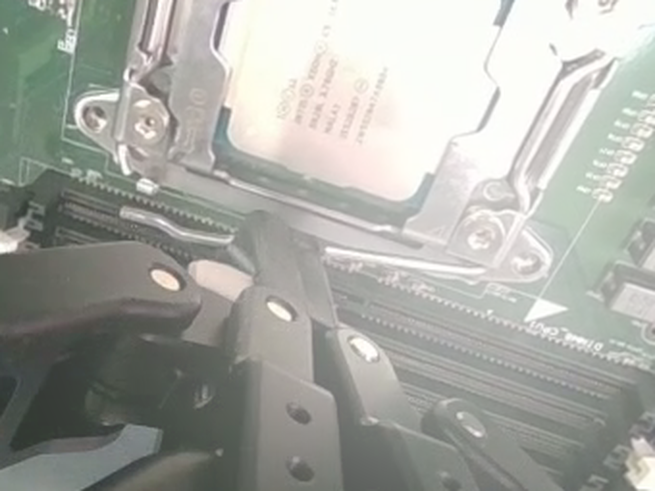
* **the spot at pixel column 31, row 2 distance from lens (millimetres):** 149
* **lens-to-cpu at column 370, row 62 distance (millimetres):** 141
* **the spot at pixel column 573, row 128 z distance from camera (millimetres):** 146
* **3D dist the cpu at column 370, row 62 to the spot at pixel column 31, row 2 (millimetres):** 69
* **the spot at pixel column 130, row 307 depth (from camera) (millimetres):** 98
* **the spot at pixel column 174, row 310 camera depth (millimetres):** 106
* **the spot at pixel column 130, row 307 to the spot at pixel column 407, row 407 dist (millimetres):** 46
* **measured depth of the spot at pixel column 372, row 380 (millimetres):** 120
